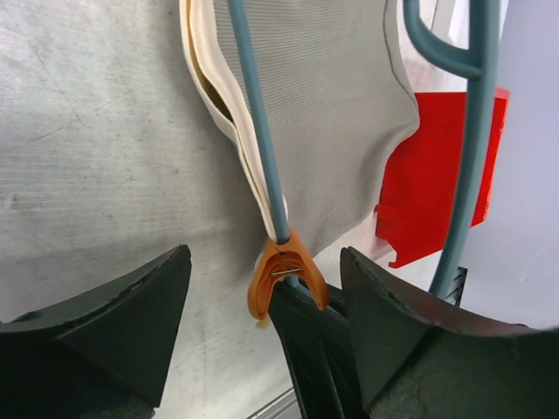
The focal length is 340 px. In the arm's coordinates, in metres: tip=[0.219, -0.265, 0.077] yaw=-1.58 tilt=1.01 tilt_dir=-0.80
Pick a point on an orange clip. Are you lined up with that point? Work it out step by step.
Orange clip: at (288, 259)
Where the gripper would land if it went straight down: (186, 225)
Offset right in the image ≈ 0.014 m
Offset up in the image ≈ -0.008 m
Image right, in the arm's axes = (cos(yaw), sin(yaw)) = (cos(-1.58), sin(-1.58)) = (-0.009, -1.000)
Image up, in the arm's axes = (-sin(yaw), cos(yaw)) = (1.000, -0.009)
Move = offset right × image right + offset up × image up = 0.014 × (-0.009, -1.000) + (-0.008) × (1.000, -0.009) = (-0.008, -0.014) m
New position = tip + move = (0.219, -0.265) + (-0.008, -0.014) = (0.211, -0.279) m
Length of the move = √((-0.008)² + (-0.014)²) = 0.016 m
Lined up (within 0.02 m)? 0.016 < 0.02, so yes
